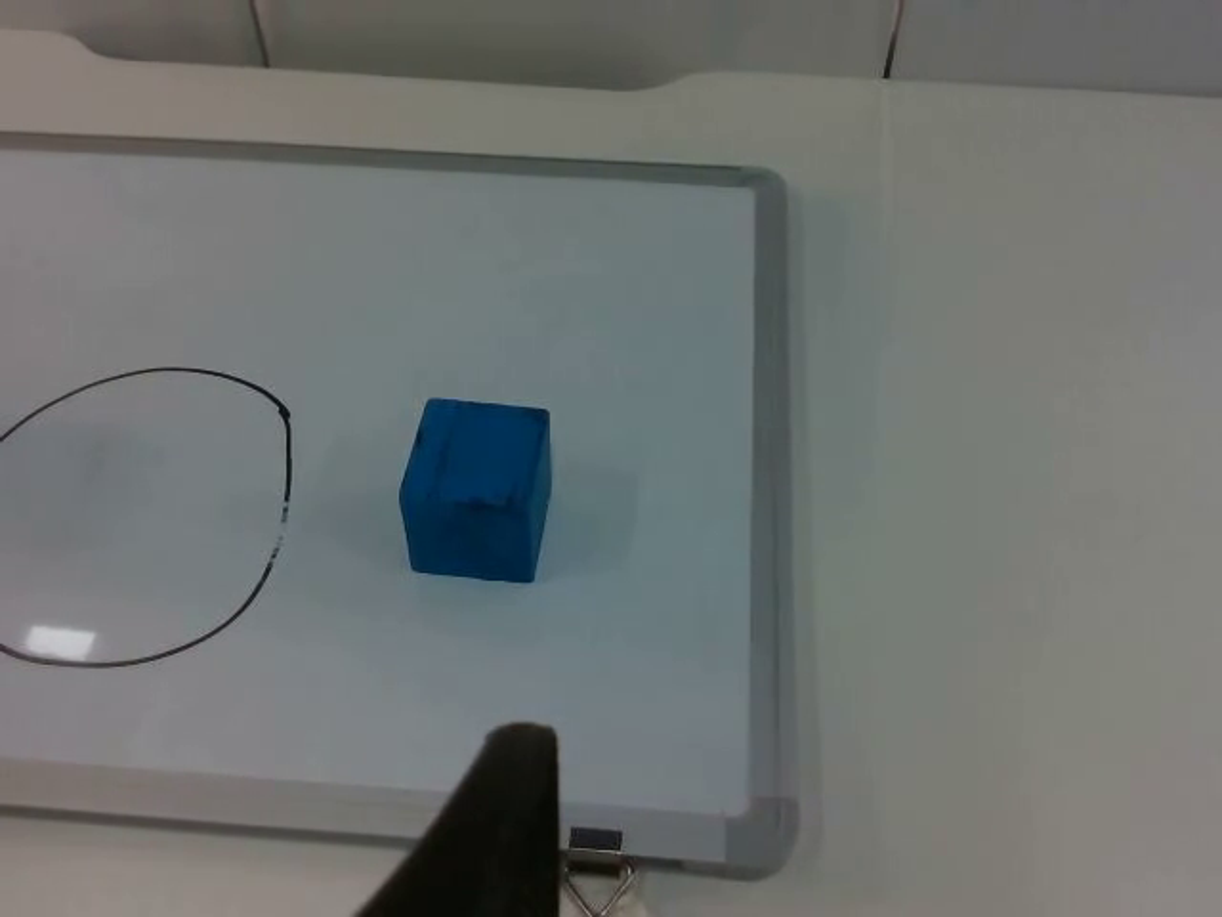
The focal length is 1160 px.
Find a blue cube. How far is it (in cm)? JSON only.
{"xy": [480, 490], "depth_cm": 42.5}
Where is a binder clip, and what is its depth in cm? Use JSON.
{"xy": [596, 849], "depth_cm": 38.4}
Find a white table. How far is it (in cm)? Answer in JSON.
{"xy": [1012, 480], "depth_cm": 50.0}
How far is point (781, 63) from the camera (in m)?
0.731
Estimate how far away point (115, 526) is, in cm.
47.9
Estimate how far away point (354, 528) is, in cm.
47.7
